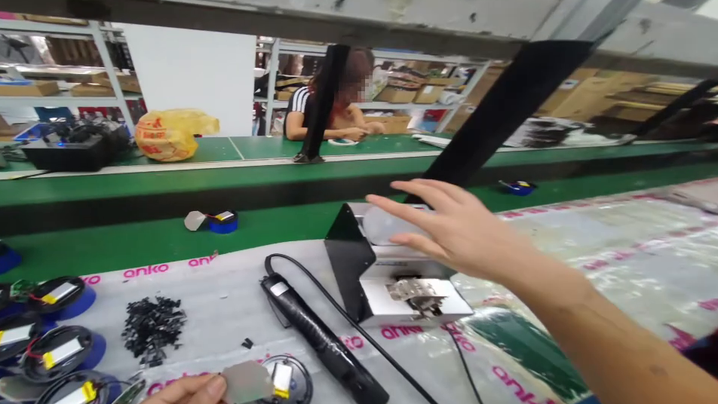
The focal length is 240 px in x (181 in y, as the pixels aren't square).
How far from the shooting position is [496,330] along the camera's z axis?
0.444 m

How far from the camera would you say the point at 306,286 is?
356 mm

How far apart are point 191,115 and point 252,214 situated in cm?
44.5

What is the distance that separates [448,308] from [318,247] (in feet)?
0.666

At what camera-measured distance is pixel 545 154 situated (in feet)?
5.703

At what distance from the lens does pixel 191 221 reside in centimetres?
37.6

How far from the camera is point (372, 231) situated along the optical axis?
12.70 inches

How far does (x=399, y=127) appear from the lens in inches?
94.68

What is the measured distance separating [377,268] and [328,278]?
92 mm

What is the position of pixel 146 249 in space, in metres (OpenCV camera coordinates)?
(-0.354, 0.114, 0.312)

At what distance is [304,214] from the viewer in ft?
1.786

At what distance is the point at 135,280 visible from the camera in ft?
0.855

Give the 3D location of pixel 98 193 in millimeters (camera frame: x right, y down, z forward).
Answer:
(-686, -29, 442)

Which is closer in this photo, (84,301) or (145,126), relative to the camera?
(84,301)

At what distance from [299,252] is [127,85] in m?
2.225

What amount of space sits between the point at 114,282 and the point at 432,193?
1.494 feet

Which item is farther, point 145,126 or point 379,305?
point 145,126

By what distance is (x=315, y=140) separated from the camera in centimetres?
72.2

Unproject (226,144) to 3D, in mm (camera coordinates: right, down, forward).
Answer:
(-474, -290, 779)

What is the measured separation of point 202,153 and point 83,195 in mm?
380
